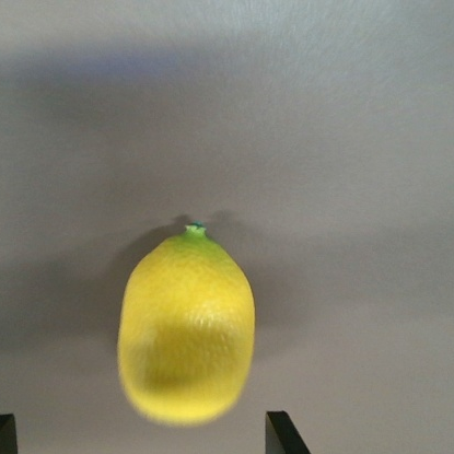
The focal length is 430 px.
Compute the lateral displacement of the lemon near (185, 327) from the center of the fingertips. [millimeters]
17 millimeters to the right
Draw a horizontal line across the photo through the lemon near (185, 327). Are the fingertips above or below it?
below
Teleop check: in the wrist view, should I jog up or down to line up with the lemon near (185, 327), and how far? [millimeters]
35 millimeters up
